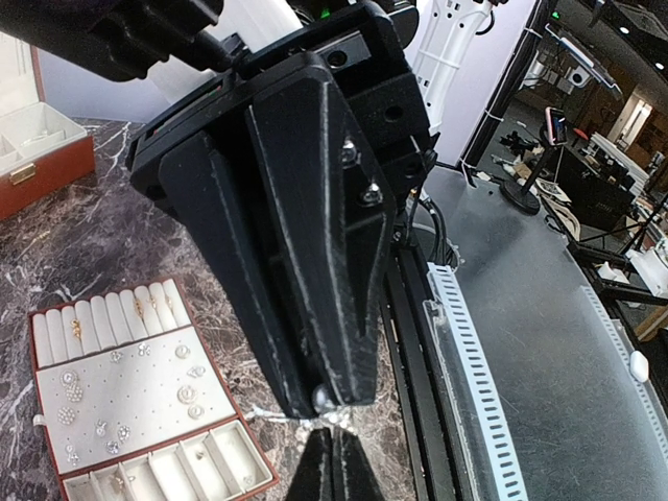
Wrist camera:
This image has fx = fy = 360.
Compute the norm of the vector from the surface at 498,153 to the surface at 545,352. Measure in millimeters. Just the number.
3598
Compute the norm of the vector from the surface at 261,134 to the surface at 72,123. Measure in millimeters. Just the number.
502
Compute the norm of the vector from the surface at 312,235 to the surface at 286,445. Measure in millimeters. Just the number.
250
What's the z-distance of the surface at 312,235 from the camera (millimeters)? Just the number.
76
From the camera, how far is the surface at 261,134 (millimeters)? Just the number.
81
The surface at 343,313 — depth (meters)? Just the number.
0.075
